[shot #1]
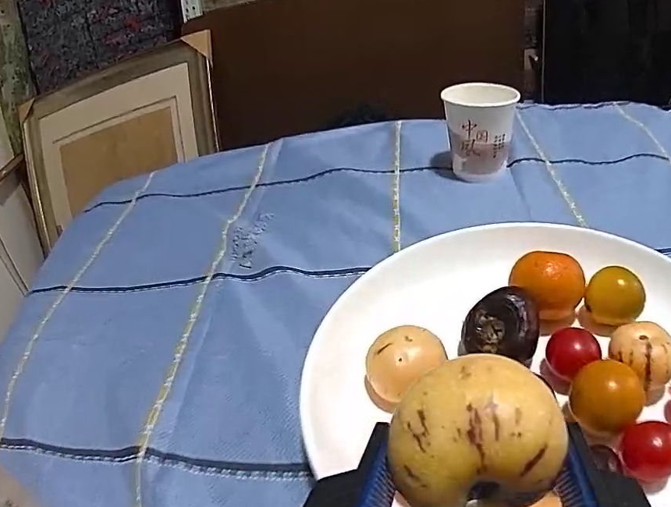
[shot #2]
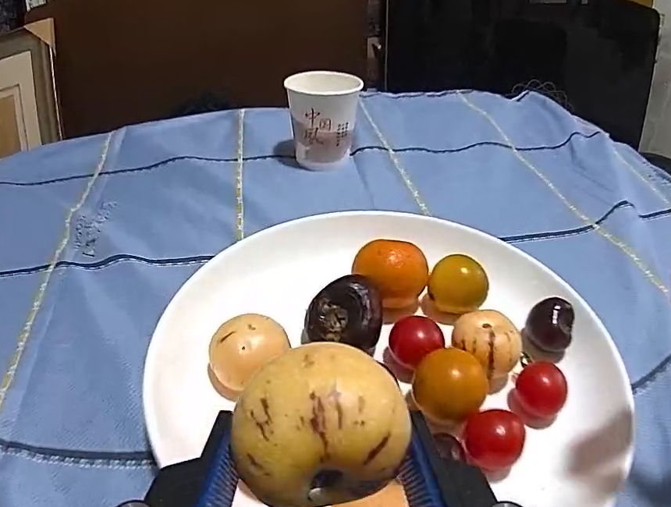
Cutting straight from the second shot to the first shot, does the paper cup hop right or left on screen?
right

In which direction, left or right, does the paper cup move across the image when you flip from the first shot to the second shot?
left

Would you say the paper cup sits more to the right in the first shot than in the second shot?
yes

